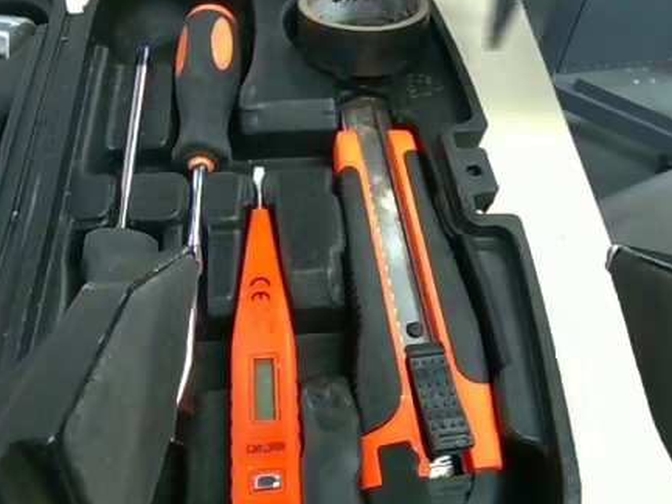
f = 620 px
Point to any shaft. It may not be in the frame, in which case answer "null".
<132, 126>
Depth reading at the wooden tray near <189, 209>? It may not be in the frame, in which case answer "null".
null
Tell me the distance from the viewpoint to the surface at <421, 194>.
roughly 19.9 cm
